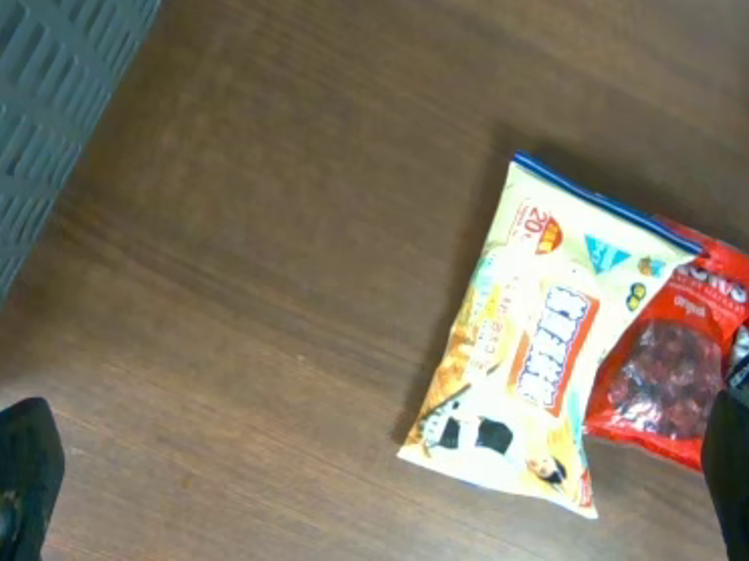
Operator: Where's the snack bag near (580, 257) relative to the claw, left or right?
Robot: Right, I think.
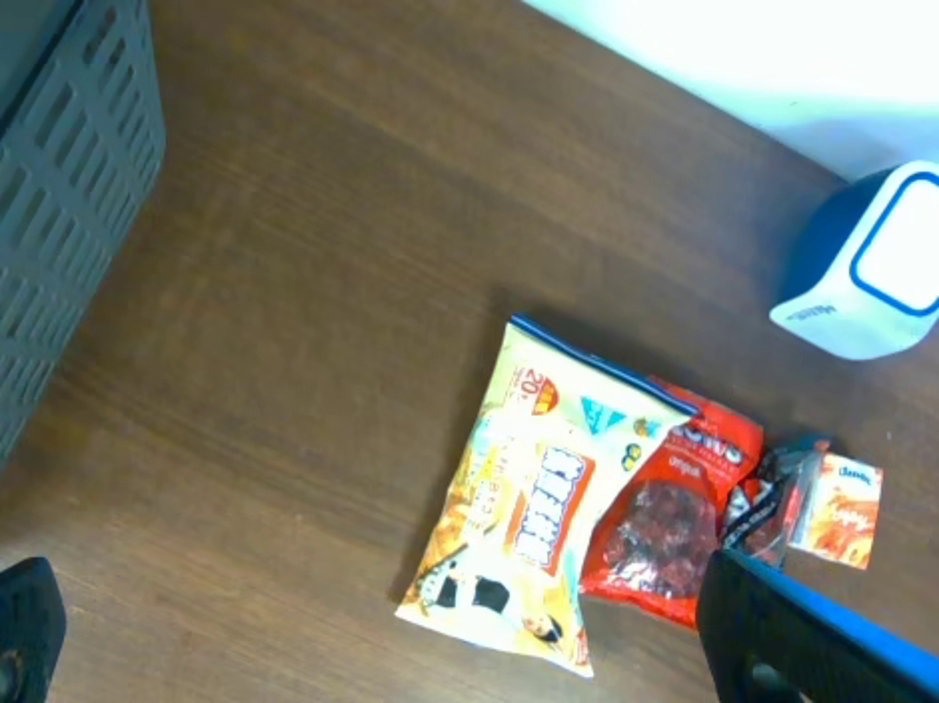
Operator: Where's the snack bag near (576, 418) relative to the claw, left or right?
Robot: Right, I think.
